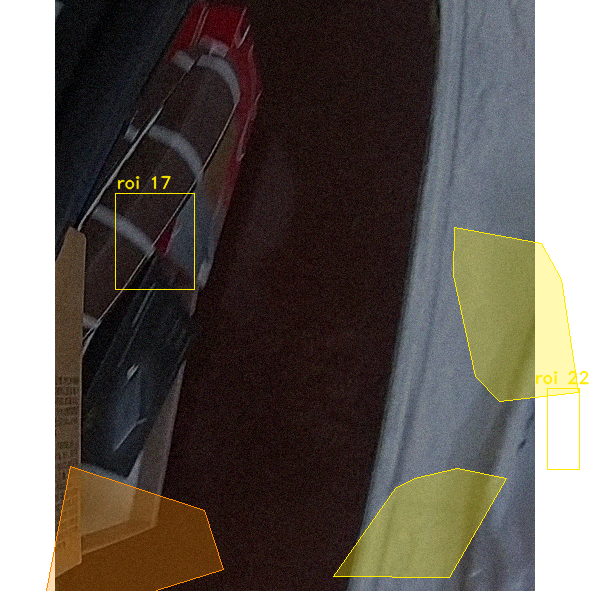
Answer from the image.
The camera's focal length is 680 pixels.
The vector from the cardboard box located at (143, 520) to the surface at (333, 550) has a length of 12 cm.
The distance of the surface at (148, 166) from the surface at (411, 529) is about 29 cm.
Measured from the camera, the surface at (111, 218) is 26 cm away.
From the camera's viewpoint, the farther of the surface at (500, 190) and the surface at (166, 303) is the surface at (500, 190).
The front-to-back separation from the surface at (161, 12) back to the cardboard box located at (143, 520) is 33 cm.
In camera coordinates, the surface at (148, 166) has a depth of 26 cm.
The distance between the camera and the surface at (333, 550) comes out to 40 cm.
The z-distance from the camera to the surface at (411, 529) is 42 cm.
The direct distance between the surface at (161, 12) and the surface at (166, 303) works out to 30 cm.
